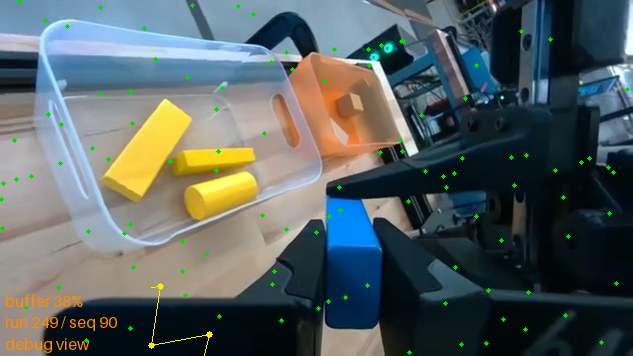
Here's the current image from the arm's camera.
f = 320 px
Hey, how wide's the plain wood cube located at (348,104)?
4.3 centimetres

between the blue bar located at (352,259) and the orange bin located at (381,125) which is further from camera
the orange bin

